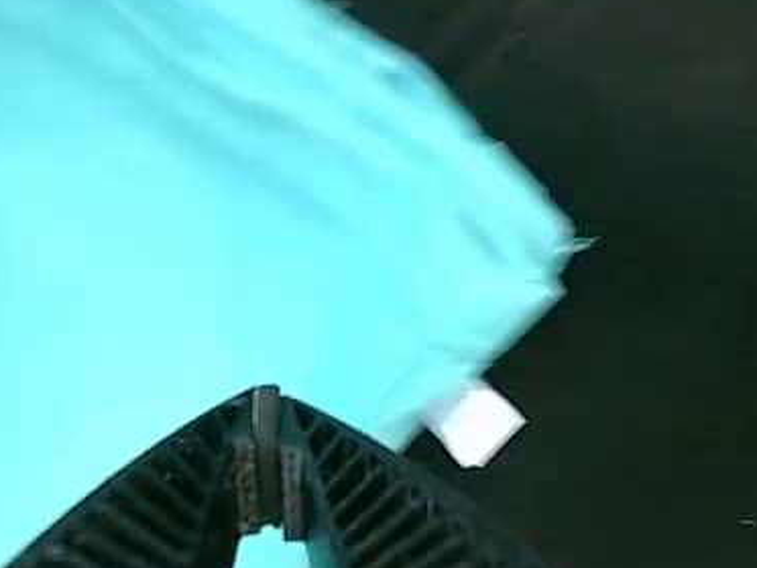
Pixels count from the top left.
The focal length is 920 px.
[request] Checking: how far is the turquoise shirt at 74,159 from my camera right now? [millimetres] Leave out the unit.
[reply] 186
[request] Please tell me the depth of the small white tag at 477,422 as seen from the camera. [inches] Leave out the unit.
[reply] 7.6
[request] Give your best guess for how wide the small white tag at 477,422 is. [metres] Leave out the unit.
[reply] 0.017
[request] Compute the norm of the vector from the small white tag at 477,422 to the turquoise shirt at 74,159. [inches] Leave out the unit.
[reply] 3.9
